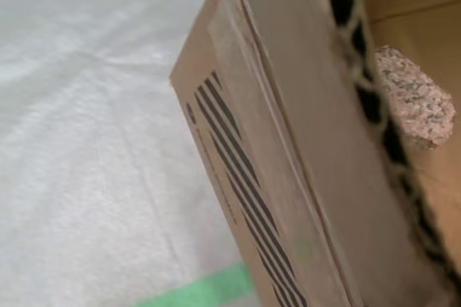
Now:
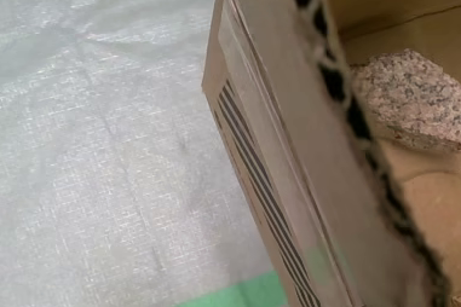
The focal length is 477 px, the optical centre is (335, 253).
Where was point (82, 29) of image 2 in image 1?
[101, 54]
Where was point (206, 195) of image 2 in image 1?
[209, 190]
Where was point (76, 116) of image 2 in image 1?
[99, 127]
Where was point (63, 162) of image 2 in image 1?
[89, 166]
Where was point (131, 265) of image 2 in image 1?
[149, 250]
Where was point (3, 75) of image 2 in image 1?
[36, 95]
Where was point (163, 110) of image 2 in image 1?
[171, 120]
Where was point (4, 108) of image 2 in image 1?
[38, 122]
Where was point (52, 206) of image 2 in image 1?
[81, 203]
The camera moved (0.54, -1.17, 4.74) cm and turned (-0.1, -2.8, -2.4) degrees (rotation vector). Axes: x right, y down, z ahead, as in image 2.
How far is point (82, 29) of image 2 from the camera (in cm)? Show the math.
Same point in image 1: (101, 54)
Lens distortion: small
With the camera's turn undone = (101, 54) rotated by (0.1, 2.8, 2.4) degrees = (137, 48)
Disparity in x = 137 - 82 = 55 px
Pixels from centre = 137 - 335 = -198 px
Depth = (focal length * move right - pixels from centre * move ahead) / disparity = (477 * 0.54 - (-198) * 4.74) / 55 = (257.58 - (-938.52)) / 55 = 1196.1 / 55 = 21.7 cm
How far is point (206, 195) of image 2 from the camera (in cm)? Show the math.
Same point in image 1: (209, 190)
Lens distortion: small
With the camera's turn undone = (209, 190) rotated by (0.1, 2.8, 2.4) degrees = (236, 185)
Disparity in x = 236 - 206 = 30 px
Pixels from centre = 236 - 335 = -99 px
Depth = (focal length * move right - pixels from centre * move ahead) / disparity = (477 * 0.54 - (-99) * 4.74) / 30 = (257.58 - (-469.26)) / 30 = 726.84 / 30 = 24.2 cm
